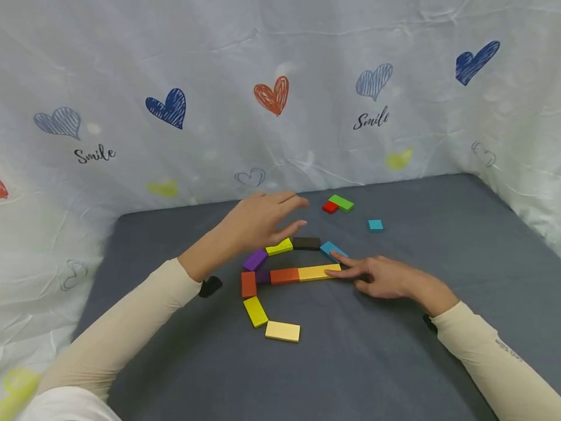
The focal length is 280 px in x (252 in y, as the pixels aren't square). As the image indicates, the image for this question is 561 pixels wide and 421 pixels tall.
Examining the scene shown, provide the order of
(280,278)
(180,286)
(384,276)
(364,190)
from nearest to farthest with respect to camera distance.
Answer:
(180,286) < (384,276) < (280,278) < (364,190)

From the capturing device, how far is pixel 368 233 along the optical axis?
653mm

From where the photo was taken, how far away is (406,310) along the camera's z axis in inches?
20.62

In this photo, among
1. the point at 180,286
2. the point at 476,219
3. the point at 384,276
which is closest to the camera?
the point at 180,286

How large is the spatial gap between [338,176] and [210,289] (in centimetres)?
47.5

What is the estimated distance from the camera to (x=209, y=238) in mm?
402

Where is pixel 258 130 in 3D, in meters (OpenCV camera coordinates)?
(-0.047, -0.189, 0.588)

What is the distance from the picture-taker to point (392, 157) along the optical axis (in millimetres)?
713

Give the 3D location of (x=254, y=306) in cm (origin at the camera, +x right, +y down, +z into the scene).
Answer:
(-5.2, 20.9, 54.5)

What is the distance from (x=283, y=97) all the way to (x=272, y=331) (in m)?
0.494

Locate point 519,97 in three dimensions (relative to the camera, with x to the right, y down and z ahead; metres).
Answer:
(0.456, -0.241, 0.557)

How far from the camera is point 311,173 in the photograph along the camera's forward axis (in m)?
0.725

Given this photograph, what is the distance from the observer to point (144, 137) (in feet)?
1.830

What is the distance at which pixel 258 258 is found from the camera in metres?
0.617

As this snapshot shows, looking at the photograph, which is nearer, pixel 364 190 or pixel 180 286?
pixel 180 286

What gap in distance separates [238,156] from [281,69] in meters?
0.227

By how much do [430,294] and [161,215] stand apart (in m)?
0.716

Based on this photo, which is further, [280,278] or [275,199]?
[280,278]

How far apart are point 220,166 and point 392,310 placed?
19.54 inches

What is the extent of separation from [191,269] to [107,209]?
1.482 ft

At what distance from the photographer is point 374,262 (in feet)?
1.716

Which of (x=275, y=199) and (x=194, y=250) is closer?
(x=194, y=250)

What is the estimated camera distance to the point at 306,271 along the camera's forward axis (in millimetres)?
591
